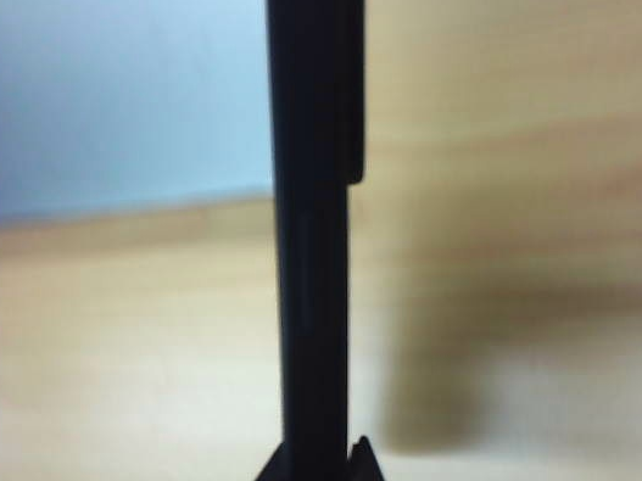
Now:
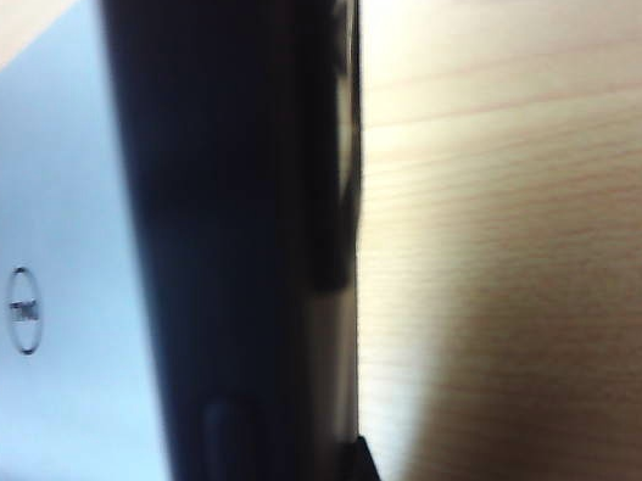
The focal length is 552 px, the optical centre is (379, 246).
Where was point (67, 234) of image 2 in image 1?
out of view
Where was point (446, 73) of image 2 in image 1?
out of view
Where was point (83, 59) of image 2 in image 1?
out of view
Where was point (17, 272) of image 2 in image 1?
out of view
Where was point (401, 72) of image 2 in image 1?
out of view
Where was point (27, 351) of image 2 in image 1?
out of view
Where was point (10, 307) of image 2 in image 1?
out of view
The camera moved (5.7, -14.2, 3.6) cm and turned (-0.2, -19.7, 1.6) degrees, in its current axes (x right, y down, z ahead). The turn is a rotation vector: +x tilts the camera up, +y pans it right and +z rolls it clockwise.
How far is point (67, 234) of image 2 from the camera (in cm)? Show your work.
In image 1: out of view, so can't triangulate
Estimated depth ≈ 23.1 cm
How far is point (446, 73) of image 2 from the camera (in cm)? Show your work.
In image 1: out of view, so can't triangulate
Estimated depth ≈ 13.5 cm
